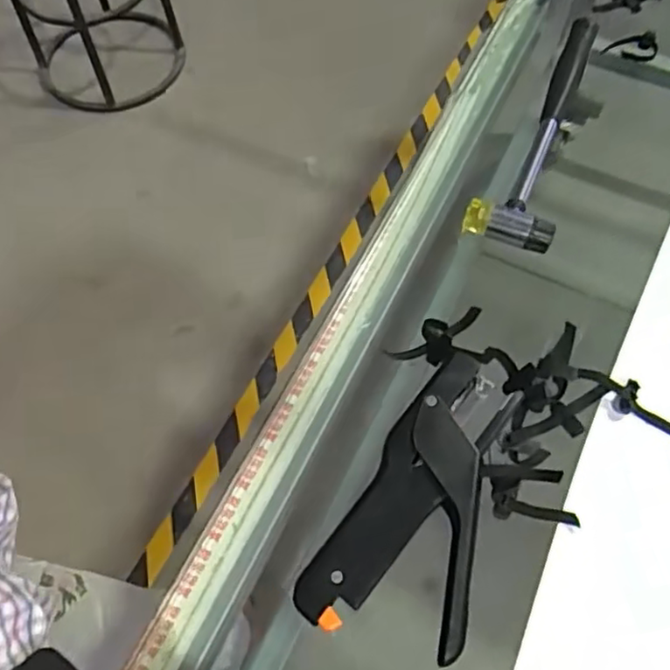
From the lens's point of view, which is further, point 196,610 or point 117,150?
point 117,150

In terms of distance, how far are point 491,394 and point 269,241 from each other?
1111mm

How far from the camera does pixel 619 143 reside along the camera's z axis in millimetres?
1431

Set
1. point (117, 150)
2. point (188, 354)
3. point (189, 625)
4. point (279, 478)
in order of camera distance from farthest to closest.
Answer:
point (117, 150) → point (188, 354) → point (279, 478) → point (189, 625)

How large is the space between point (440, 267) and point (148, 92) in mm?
957

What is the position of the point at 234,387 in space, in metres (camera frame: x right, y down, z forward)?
(-0.203, 0.106, 1.341)

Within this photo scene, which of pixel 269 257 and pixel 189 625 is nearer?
pixel 189 625

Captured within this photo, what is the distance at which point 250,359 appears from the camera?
134.3 centimetres

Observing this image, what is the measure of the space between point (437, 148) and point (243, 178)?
42.01 inches

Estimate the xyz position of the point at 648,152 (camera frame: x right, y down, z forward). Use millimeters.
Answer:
(677, -394, 1427)

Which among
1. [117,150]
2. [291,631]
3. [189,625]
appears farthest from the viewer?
[117,150]

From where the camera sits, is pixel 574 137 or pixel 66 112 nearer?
pixel 574 137

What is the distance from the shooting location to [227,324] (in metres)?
1.350

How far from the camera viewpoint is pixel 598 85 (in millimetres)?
1335

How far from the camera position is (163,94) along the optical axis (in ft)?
5.464

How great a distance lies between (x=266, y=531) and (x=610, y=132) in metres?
1.321

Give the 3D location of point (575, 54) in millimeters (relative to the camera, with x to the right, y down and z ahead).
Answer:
(200, -233, 550)

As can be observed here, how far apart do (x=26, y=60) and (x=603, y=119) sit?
138.5 centimetres

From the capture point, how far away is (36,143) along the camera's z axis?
65.35 inches

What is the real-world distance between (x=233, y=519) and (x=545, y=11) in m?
0.519

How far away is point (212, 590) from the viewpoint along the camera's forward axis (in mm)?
380

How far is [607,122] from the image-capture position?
4.595 feet

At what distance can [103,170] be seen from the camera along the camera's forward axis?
1.597 m
